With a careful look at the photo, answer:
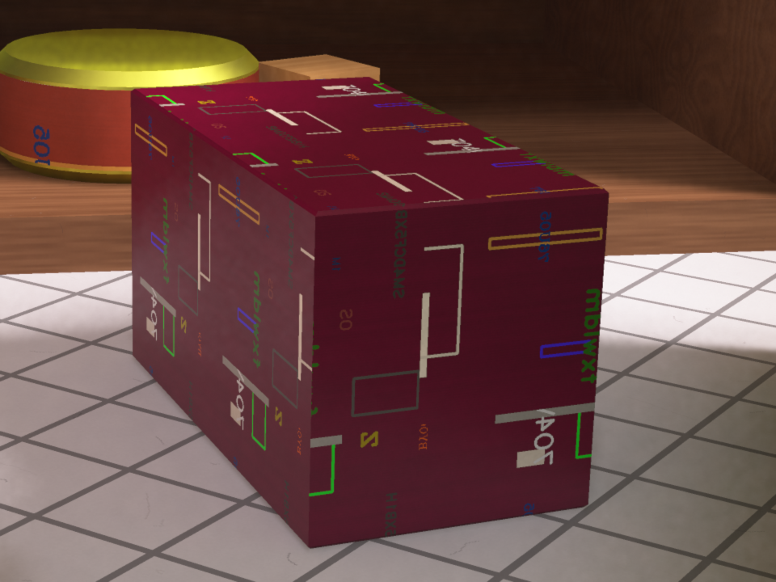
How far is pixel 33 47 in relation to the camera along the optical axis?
0.62 metres

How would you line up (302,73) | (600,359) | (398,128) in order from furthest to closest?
(302,73), (600,359), (398,128)

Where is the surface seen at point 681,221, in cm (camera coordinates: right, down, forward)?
(9.1, -2.1, 60.2)

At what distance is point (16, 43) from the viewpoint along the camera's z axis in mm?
628

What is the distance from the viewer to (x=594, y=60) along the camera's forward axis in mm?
798

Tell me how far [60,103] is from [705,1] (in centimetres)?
23.2

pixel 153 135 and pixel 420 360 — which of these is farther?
pixel 153 135

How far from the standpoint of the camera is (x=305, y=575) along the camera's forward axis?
377 millimetres

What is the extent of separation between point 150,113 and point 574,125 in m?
0.27

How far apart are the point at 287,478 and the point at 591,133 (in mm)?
322

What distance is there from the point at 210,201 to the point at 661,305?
175 millimetres

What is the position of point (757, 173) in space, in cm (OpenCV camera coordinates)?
(12.1, -3.9, 63.9)

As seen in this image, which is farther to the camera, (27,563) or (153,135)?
(153,135)

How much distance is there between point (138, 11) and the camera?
0.82m

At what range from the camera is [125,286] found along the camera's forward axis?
55.4cm

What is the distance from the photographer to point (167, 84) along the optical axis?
1.933ft

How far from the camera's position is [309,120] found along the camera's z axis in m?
0.45
